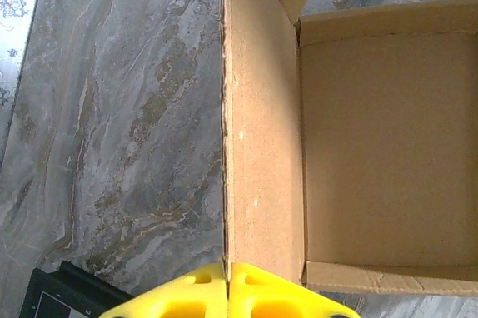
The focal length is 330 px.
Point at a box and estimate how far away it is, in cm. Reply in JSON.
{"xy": [353, 106], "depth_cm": 27.2}
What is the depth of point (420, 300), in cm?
26.4
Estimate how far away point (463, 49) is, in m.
0.254
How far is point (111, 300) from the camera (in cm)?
33.3
